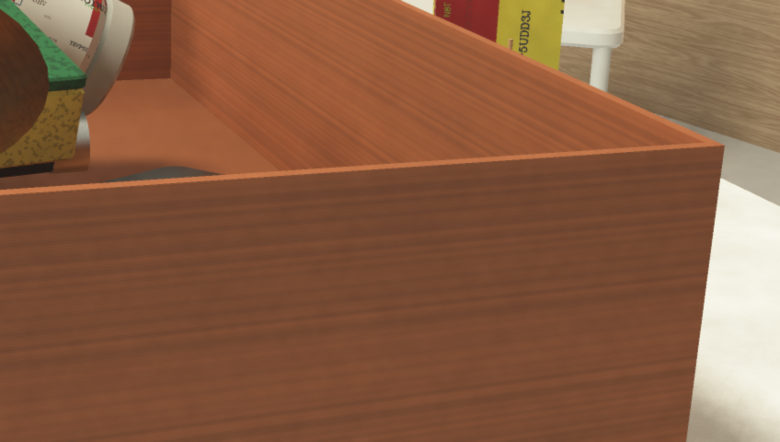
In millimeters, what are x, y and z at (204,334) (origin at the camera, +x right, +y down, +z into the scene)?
(-49, 30, 388)

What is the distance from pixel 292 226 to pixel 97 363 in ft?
0.201

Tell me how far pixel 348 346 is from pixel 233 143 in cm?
45.1

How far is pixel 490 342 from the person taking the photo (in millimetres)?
425

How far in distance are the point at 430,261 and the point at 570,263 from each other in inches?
1.80

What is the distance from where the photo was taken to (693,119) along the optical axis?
3593 millimetres

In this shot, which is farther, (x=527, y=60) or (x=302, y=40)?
(x=302, y=40)

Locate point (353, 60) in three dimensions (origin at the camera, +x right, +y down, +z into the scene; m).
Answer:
(-0.017, -0.075, 0.688)

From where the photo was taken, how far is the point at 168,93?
94.7 centimetres

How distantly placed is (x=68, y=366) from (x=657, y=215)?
0.175 meters

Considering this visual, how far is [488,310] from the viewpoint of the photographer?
42.2 centimetres

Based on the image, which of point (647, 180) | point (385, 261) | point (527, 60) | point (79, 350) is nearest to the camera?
point (79, 350)

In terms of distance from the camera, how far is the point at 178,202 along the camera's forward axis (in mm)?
373

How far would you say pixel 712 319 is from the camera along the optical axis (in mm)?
631

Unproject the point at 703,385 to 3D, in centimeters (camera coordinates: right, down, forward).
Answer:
(12.0, 6.3, 56.5)

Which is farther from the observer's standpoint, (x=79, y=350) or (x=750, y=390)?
(x=750, y=390)

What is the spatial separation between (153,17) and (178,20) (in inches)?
0.88

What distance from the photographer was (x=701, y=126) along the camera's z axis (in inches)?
140.85

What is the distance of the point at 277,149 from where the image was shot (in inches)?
31.40

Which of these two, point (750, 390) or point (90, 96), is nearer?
point (750, 390)

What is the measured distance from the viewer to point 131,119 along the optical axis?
2.892 ft

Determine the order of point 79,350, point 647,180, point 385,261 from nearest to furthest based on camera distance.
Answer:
point 79,350 → point 385,261 → point 647,180

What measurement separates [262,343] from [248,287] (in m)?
0.017
